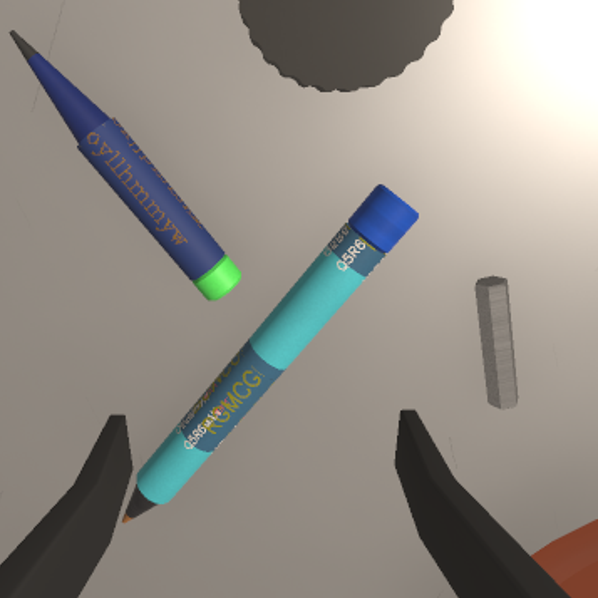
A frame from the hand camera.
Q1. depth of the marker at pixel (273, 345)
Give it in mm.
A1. 149

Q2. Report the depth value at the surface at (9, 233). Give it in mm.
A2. 147

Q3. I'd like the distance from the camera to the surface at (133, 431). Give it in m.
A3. 0.174

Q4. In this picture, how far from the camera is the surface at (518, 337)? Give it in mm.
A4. 169

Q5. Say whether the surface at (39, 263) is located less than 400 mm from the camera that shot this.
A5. Yes

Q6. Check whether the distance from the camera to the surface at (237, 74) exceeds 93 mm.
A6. Yes

